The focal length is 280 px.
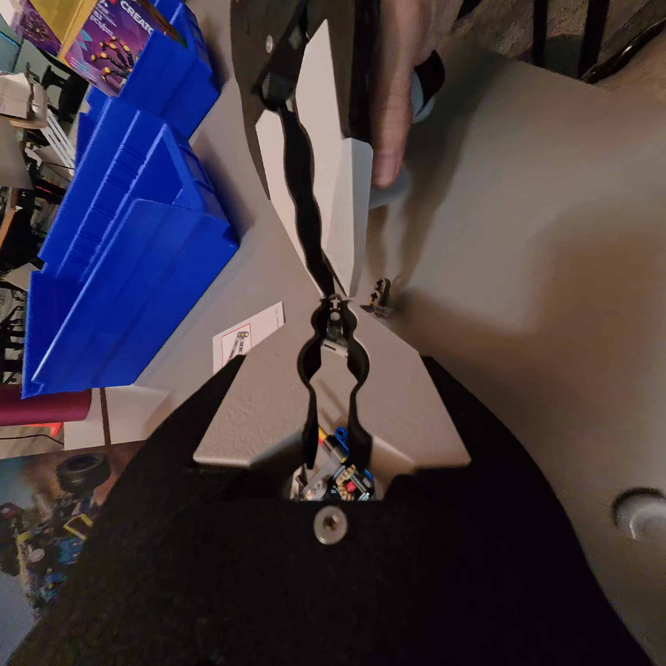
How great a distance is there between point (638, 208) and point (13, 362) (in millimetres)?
2553

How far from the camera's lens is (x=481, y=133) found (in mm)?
176

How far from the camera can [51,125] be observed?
33.09 inches

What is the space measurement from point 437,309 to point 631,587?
142 mm

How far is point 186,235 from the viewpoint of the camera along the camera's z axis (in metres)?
0.256

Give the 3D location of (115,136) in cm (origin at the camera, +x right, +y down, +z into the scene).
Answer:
(-25.8, -23.3, 33.2)

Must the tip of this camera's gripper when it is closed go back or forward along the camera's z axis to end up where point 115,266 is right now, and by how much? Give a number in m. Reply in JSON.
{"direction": "forward", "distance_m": 0.091}

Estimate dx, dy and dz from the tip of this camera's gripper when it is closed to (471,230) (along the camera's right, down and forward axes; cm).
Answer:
(8.4, -4.8, 1.7)

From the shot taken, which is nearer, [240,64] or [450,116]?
[240,64]

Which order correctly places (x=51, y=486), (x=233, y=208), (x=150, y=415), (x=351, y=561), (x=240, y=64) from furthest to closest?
(x=150, y=415) > (x=233, y=208) > (x=51, y=486) > (x=240, y=64) > (x=351, y=561)

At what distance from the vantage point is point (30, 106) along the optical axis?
27.34 inches

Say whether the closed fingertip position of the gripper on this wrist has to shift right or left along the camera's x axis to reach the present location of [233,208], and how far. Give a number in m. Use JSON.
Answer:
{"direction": "left", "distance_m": 0.114}

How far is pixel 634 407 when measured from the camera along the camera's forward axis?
0.119m

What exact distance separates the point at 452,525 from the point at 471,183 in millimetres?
190

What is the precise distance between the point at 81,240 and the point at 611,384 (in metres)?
0.568

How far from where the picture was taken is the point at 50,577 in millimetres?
195

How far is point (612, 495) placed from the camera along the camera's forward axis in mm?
119

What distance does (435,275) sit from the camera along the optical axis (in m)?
0.177

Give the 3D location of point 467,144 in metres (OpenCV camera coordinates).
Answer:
(0.087, -0.121, 0.180)

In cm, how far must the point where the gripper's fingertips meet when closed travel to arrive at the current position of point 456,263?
8.3

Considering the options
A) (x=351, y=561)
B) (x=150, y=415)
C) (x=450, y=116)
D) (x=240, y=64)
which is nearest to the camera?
(x=351, y=561)

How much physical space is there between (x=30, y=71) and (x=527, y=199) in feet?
22.876

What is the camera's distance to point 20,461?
0.224m

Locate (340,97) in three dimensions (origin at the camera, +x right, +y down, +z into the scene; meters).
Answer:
(0.003, -0.088, 0.104)

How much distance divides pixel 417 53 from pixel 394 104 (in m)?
0.026

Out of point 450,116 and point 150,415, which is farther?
point 150,415

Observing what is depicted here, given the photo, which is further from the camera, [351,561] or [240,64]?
[240,64]
